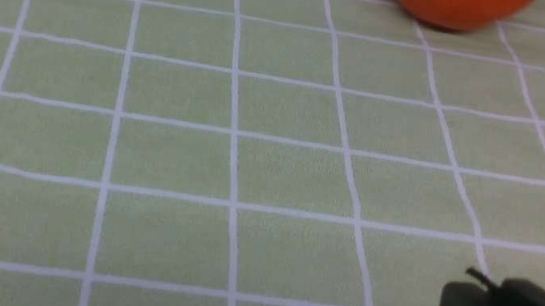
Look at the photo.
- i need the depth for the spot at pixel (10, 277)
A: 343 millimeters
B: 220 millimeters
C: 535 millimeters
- B: 220 millimeters
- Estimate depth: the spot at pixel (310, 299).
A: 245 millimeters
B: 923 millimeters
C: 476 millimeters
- A: 245 millimeters
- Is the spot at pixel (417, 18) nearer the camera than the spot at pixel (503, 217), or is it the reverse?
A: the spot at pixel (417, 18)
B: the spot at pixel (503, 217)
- B: the spot at pixel (503, 217)
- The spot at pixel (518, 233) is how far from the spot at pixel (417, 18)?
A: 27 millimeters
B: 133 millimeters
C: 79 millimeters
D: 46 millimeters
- B: 133 millimeters
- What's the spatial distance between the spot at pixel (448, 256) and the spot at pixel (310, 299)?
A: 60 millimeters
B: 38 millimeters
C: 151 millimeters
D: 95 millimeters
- A: 60 millimeters
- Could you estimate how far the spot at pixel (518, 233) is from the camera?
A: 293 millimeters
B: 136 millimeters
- A: 293 millimeters
